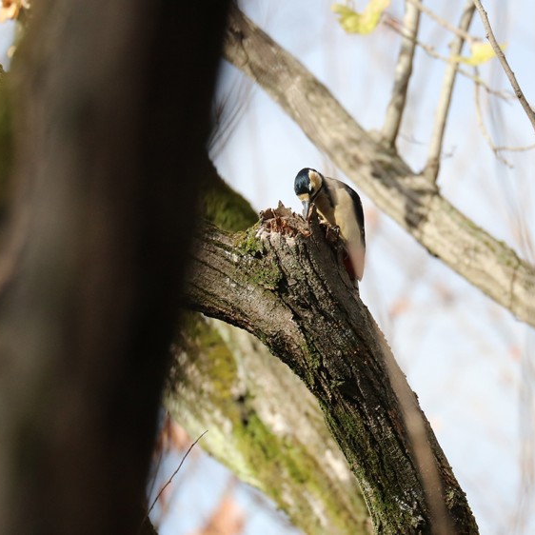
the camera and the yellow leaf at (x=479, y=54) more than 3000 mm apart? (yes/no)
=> No
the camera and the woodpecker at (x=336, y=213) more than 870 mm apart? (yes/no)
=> Yes
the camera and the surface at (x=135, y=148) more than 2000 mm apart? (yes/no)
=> No
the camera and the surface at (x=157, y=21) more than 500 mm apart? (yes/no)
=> Yes
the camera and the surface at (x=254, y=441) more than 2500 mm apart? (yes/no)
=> No
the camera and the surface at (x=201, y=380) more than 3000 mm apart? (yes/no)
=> No
